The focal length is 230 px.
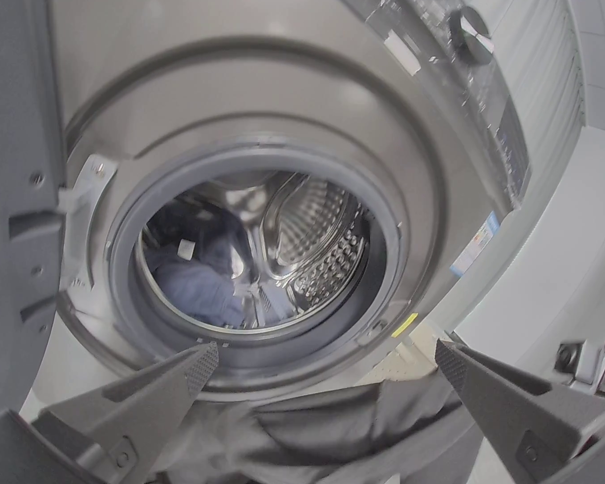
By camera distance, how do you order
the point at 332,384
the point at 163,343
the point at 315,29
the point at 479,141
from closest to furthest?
1. the point at 315,29
2. the point at 479,141
3. the point at 163,343
4. the point at 332,384

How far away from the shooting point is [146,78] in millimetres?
116

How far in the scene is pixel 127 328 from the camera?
21.0 centimetres

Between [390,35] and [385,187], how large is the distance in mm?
138

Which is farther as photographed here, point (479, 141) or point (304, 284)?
point (304, 284)

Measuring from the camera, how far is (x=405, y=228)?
257 mm

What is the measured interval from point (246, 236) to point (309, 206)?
0.539ft

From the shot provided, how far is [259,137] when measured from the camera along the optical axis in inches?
6.29

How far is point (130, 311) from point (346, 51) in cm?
30.3

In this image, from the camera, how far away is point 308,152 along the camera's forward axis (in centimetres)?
17.3

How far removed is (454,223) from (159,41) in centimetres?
35.5

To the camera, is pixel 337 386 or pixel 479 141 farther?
pixel 337 386

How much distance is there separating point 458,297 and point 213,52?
213.1cm

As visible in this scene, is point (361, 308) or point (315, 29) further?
point (361, 308)

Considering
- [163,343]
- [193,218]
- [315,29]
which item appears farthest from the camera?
[193,218]

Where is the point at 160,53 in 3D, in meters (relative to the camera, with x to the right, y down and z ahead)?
(-0.095, -0.118, 0.108)

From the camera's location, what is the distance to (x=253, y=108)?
0.151 metres

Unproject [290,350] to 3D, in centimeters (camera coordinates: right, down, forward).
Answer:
(-2.1, 17.2, 35.0)

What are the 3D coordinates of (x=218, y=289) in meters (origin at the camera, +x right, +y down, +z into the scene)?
(-0.142, 0.081, 0.378)

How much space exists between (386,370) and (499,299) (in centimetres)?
185.9

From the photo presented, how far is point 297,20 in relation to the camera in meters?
0.116

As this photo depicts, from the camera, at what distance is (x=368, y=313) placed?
1.037ft

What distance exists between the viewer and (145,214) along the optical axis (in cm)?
16.2
